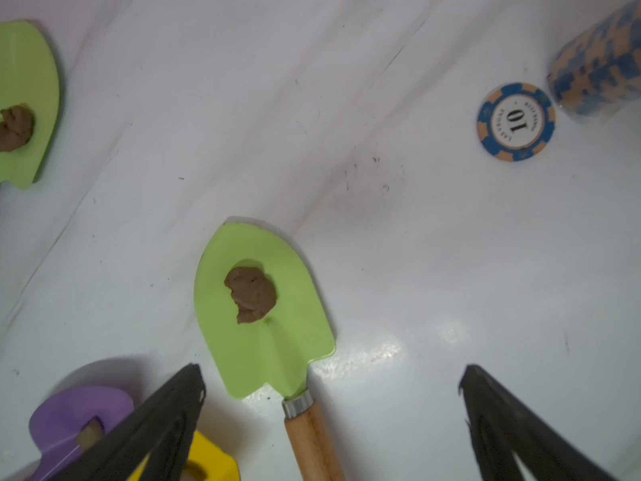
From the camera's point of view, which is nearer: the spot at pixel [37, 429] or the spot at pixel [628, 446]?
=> spot at pixel [628, 446]
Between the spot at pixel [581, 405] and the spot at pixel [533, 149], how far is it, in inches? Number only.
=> 5.6
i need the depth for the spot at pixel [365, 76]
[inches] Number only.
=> 6.1
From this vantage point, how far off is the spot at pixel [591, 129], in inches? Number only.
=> 5.6
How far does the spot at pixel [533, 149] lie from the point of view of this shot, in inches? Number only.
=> 5.8
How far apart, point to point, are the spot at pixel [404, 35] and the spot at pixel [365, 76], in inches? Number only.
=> 1.2
